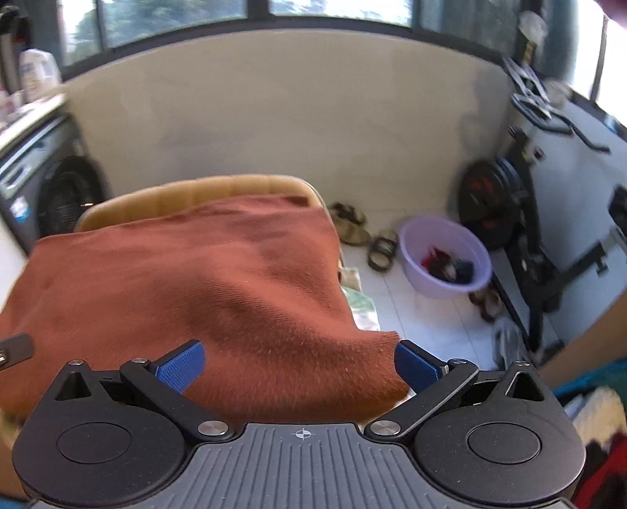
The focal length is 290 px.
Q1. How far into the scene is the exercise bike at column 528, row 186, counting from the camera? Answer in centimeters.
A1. It's roughly 89.8 cm from the lens.

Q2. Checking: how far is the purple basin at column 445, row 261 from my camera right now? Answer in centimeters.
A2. Looks like 133.8 cm.

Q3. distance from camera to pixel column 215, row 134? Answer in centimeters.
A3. 117.5 cm or so.

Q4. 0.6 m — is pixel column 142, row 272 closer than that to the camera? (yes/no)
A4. yes

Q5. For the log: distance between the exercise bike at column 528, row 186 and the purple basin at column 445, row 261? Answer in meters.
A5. Close to 0.571 m.

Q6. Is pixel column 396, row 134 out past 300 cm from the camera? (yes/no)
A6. no

